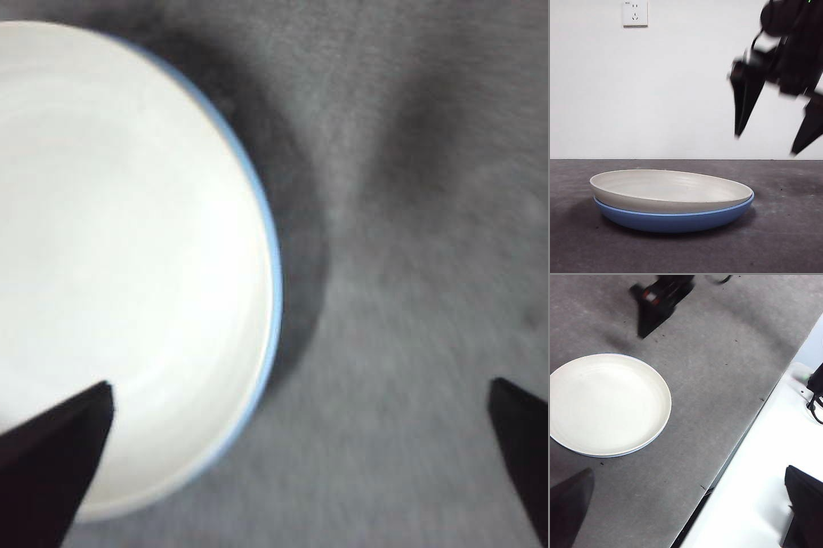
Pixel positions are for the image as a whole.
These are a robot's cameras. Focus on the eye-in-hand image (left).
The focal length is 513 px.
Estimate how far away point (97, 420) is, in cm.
11.4
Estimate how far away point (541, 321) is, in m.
0.187
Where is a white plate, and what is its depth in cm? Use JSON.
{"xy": [74, 250], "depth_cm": 22.5}
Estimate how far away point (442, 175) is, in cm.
18.7
